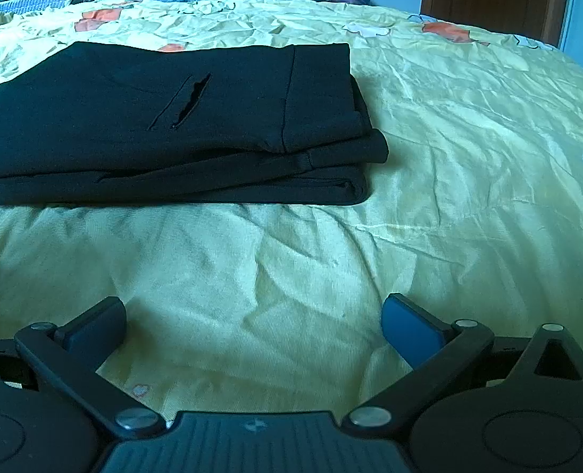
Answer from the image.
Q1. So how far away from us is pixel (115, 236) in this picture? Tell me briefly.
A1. The z-distance from the camera to pixel (115, 236) is 177 mm.

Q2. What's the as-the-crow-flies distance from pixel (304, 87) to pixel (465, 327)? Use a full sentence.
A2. A straight line from pixel (304, 87) to pixel (465, 327) would be 194 mm long.

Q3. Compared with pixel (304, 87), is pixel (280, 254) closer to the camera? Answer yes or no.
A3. Yes.

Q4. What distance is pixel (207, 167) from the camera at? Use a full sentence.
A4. The distance between the camera and pixel (207, 167) comes out to 188 mm.

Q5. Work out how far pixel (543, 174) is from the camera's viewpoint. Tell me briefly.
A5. Along the camera's viewing axis, pixel (543, 174) is 229 mm out.

